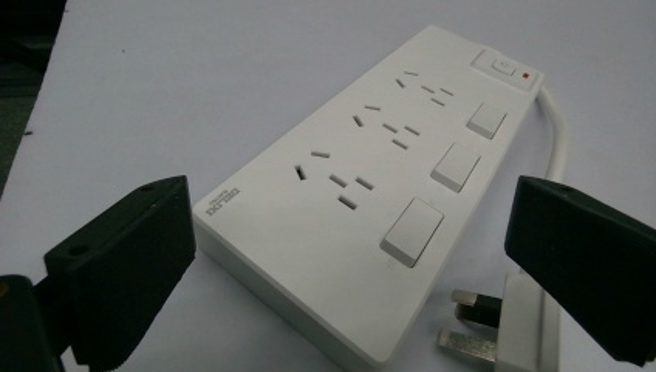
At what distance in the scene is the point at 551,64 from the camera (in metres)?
0.27

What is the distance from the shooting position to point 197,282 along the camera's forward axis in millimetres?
133

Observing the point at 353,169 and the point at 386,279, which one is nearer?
the point at 386,279

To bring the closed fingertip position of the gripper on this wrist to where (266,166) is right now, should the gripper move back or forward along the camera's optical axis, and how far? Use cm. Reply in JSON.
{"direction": "forward", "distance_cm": 3.0}

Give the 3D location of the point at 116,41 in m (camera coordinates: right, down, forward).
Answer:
(-0.142, -0.097, 0.223)

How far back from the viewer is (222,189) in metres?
0.13

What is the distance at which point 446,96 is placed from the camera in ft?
0.61

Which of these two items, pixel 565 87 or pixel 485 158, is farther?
pixel 565 87

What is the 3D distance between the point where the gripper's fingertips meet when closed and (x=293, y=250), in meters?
0.03

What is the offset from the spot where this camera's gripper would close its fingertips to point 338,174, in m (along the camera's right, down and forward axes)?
(-0.006, -0.007, 0.032)

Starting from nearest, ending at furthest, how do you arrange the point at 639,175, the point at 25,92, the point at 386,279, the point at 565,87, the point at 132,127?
1. the point at 386,279
2. the point at 132,127
3. the point at 639,175
4. the point at 565,87
5. the point at 25,92

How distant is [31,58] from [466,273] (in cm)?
145.1

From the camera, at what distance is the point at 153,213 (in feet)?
0.24

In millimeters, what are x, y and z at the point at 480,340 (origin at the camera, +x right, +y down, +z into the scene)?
(56, 56, 123)

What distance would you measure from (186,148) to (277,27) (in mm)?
136

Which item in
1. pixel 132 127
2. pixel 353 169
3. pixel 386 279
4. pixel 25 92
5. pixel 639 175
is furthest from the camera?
pixel 25 92

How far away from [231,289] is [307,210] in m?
0.04

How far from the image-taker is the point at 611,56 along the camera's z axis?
0.960 ft

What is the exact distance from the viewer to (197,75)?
0.694 ft

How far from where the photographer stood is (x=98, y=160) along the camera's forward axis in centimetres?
16.4

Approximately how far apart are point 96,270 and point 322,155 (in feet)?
0.34

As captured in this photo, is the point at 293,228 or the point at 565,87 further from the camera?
the point at 565,87

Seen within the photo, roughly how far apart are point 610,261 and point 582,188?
0.492 ft

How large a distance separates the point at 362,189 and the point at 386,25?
0.644 feet

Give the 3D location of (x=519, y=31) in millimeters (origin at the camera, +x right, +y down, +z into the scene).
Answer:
(172, -139, 301)

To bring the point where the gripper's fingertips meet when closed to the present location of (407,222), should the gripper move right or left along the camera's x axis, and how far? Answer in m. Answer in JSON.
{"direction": "right", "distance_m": 0.021}

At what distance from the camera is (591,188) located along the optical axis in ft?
0.63
